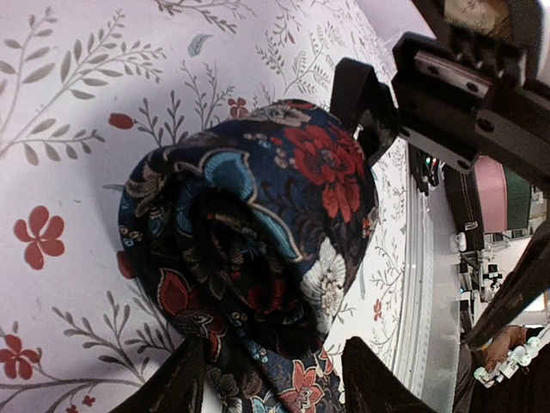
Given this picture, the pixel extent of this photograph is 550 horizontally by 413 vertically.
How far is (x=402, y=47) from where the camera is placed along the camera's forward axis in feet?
0.369

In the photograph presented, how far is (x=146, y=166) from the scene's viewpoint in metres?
0.066

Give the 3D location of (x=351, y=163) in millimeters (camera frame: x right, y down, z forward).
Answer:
(24, -12, 88)

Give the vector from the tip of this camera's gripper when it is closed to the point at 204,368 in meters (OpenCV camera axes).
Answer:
(-0.026, 0.010, 0.002)

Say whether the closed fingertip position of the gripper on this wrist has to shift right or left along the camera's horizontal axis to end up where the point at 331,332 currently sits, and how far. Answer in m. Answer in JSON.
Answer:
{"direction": "right", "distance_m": 0.035}

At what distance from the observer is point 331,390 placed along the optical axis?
0.135 meters

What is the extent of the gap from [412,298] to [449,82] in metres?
0.261

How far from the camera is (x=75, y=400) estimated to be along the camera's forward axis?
0.195ft

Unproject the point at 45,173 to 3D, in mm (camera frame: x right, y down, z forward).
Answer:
(-67, -9, 69)

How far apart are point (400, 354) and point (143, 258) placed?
10.62 inches

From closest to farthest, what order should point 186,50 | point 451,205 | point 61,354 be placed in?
point 61,354, point 186,50, point 451,205

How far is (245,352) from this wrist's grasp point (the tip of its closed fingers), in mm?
11

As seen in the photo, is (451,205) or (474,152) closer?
(474,152)

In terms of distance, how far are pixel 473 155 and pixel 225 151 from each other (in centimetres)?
13.0

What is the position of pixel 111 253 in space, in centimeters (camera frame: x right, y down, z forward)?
(-5.0, 1.6, 8.1)

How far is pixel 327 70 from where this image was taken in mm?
235

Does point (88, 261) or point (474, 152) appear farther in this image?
point (474, 152)

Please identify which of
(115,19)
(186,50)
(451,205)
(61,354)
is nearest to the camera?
(61,354)

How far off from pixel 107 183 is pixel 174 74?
57 millimetres

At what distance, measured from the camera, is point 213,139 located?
0.062m

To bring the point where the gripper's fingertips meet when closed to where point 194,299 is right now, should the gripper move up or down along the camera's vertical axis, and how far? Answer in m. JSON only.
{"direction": "up", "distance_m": 0.020}

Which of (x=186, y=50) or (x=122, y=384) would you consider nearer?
(x=122, y=384)

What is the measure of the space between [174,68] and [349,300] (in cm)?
17.0

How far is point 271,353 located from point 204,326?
3.0cm

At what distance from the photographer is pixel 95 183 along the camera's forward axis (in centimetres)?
8.1

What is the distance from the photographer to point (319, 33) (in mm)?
242

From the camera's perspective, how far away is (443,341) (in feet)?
1.360
